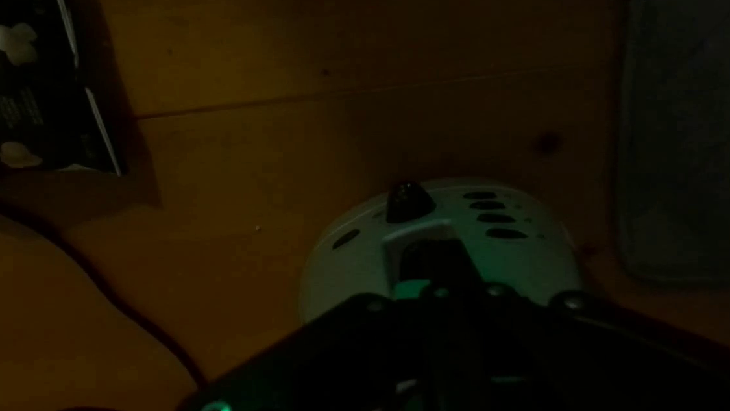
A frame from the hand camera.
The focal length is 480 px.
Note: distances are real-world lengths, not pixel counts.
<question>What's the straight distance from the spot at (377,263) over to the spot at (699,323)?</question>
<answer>25.6 cm</answer>
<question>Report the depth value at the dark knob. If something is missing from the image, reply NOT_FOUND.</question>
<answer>22.3 cm</answer>
